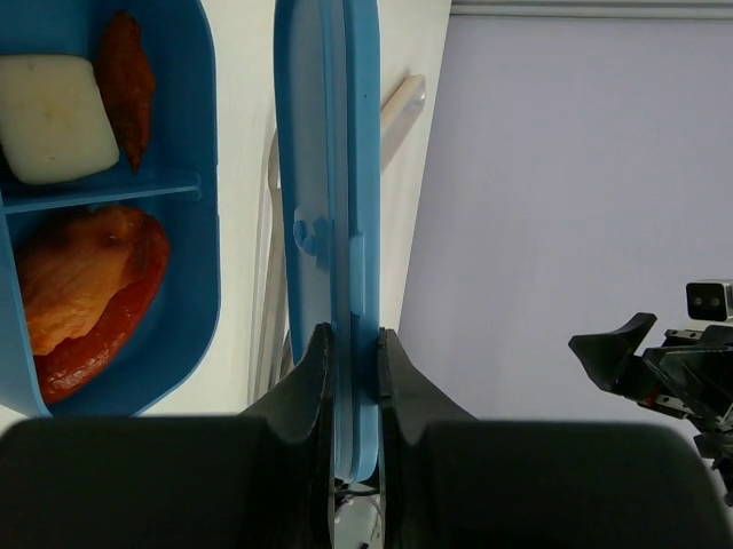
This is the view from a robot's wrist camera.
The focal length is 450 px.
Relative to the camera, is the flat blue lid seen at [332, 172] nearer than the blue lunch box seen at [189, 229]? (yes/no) yes
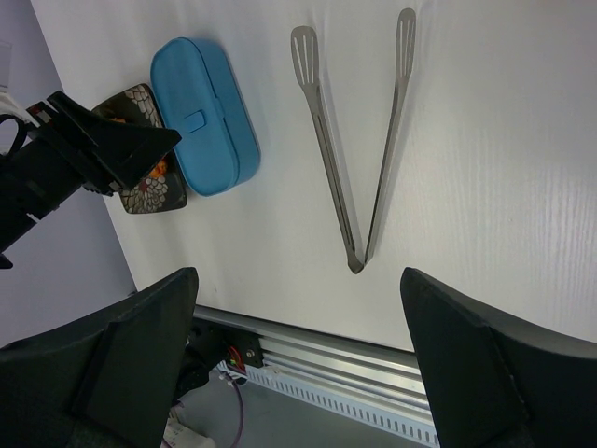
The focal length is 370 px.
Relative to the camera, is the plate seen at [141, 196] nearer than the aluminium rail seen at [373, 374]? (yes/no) no
